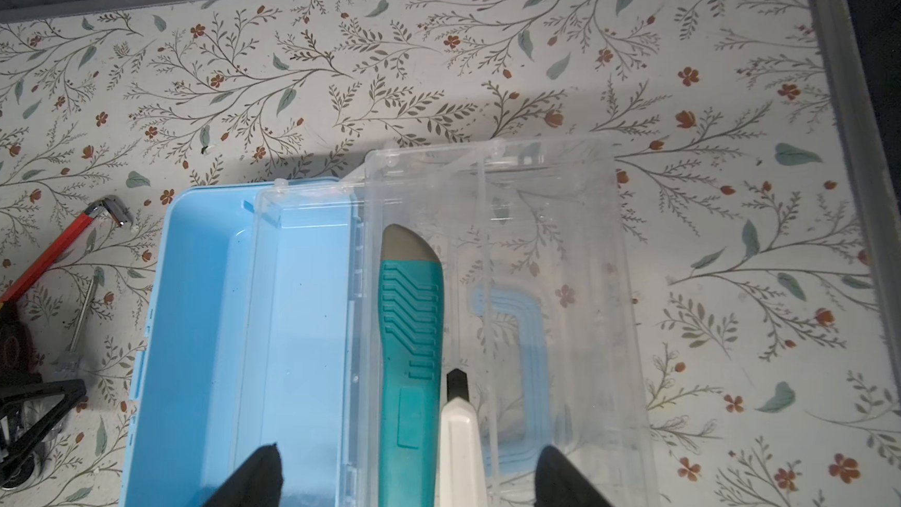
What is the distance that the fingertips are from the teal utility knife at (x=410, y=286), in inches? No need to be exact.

approx. 4 inches

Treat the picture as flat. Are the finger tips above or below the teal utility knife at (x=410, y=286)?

below

